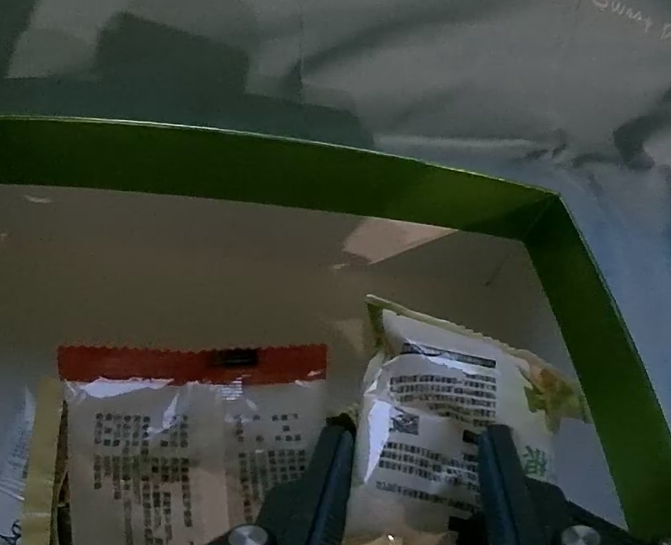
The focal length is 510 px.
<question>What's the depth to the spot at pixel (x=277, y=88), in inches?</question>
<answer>~12.6 in.</answer>
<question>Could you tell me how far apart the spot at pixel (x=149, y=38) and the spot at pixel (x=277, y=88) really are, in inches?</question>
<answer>~3.7 in.</answer>
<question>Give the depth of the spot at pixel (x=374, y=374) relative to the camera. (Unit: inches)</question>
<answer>~5.2 in.</answer>
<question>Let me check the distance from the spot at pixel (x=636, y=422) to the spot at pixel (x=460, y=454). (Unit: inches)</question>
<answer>~3.7 in.</answer>
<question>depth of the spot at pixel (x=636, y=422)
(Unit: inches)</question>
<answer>~6.2 in.</answer>
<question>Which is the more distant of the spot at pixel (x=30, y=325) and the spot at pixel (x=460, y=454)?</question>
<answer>The spot at pixel (x=30, y=325).</answer>
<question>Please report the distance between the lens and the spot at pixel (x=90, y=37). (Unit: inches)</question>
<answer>~11.1 in.</answer>
